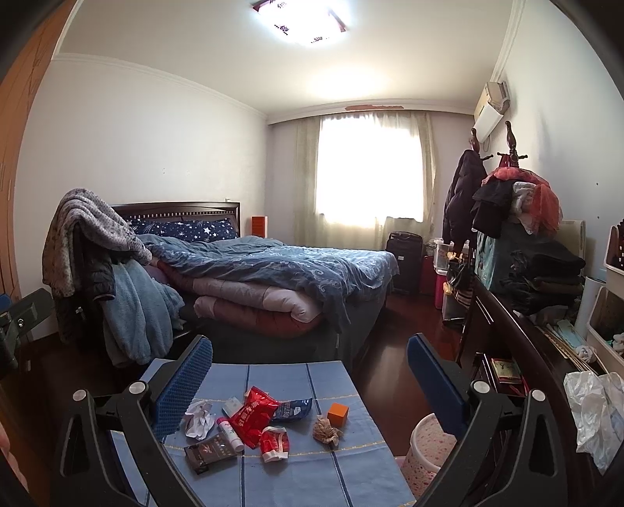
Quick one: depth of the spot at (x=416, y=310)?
90.1 inches, roughly.
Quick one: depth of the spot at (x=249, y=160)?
127.8 inches, roughly.
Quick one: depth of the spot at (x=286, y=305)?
29.1 inches, roughly.
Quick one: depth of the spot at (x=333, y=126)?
121.1 inches, roughly.
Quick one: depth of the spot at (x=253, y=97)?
105.0 inches, roughly.
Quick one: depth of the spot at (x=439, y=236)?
108.0 inches, roughly.
